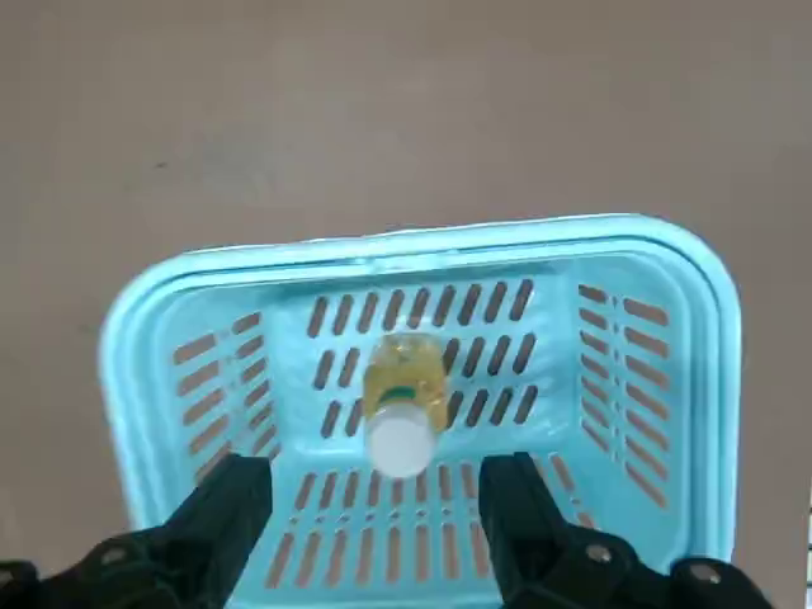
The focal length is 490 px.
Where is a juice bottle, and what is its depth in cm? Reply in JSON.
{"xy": [404, 405], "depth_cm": 28.8}
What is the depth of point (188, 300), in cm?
25.9
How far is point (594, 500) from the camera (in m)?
0.36
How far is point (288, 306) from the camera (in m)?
0.42
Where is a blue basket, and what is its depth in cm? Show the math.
Pixel: (420, 249)
Edges: (116, 450), (740, 393)
Size in the image = √((740 − 116)² + (450 − 393)²) = 627 px
Real size ≈ 32.4 cm
Distance from the camera = focal length × real size / size in the image = 490 × 32.4 / 627 = 25.3 cm
